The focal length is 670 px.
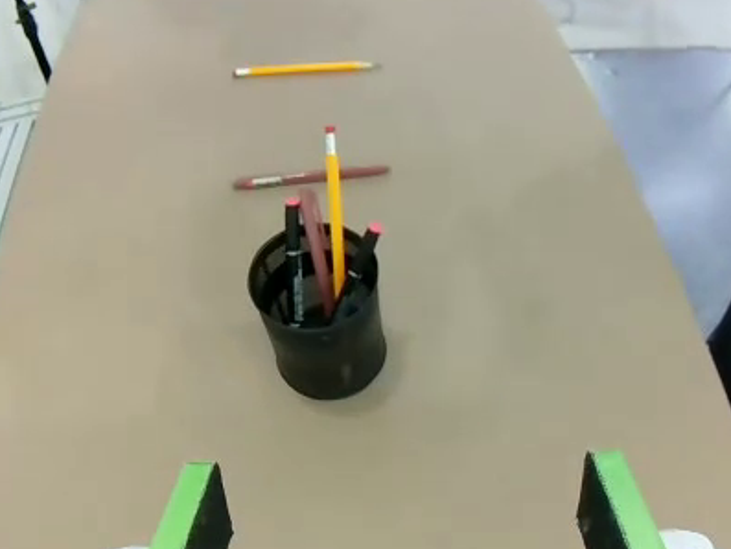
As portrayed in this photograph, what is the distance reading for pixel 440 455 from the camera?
441 millimetres

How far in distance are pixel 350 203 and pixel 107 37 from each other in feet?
1.449

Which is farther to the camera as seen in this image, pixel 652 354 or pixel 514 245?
pixel 514 245

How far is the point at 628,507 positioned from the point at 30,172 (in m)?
0.679

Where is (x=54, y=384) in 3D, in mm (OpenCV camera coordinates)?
(-249, 86, 492)

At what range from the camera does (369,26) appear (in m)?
0.736

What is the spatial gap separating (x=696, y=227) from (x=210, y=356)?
159.5cm

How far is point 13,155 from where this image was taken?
2.802ft

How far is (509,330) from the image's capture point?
49.4 centimetres

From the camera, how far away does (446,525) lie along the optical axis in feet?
1.353

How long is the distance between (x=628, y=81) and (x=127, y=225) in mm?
1921

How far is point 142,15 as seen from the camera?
2.611 ft

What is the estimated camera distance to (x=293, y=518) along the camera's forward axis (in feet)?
1.384

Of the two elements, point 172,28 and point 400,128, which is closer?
point 400,128

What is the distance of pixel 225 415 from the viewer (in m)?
0.469

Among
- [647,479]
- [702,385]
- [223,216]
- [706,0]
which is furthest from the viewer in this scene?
[706,0]

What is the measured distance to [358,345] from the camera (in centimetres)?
42.6

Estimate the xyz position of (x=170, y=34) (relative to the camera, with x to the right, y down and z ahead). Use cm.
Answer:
(-23.9, -29.3, 75.9)

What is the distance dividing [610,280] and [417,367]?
0.174 m

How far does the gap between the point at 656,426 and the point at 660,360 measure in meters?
0.055

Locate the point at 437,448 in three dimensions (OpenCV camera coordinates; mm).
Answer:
(49, 119, 445)

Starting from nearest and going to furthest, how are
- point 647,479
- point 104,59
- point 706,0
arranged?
point 647,479, point 104,59, point 706,0

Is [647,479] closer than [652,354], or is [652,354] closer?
[647,479]
